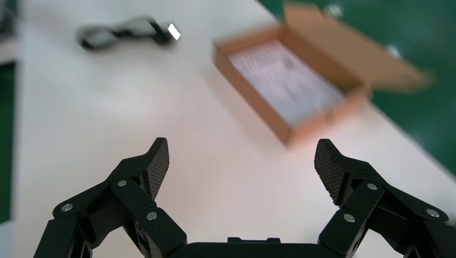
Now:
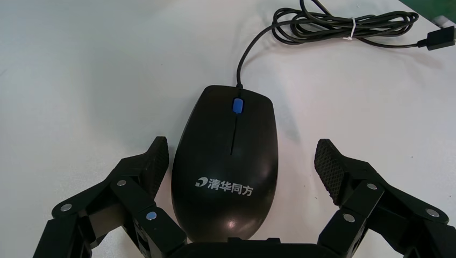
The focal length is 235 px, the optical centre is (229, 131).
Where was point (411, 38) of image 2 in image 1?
out of view
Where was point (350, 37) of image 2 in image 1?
hidden
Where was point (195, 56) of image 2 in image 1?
[311, 209]
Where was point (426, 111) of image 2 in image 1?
out of view
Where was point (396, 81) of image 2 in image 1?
out of view
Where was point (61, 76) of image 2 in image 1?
[235, 211]
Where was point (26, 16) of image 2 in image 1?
[219, 166]
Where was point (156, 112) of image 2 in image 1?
hidden
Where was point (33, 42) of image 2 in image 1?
[222, 184]
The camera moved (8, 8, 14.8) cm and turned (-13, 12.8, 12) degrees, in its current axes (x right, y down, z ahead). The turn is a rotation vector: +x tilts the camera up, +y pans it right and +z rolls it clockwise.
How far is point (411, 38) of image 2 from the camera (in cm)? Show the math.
In image 1: out of view, so can't triangulate
Estimated depth ≈ 27.2 cm
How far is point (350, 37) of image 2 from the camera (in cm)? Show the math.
In image 1: hidden, so can't triangulate
Estimated depth ≈ 23.8 cm
